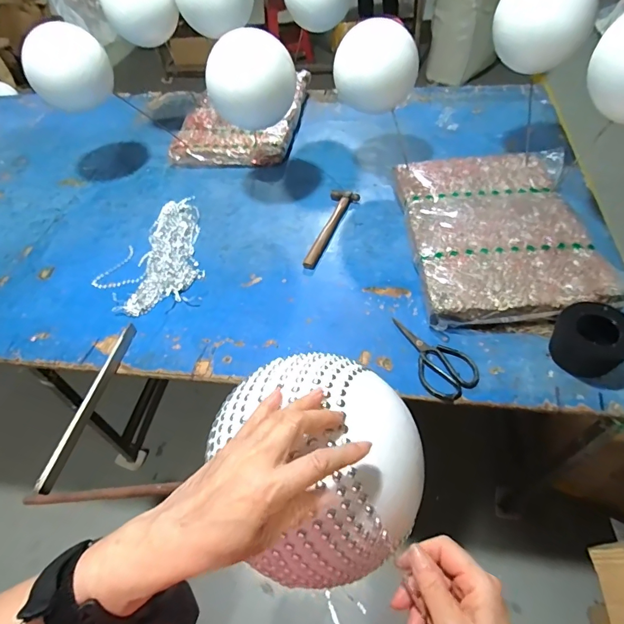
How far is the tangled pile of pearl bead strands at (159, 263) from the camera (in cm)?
98.1
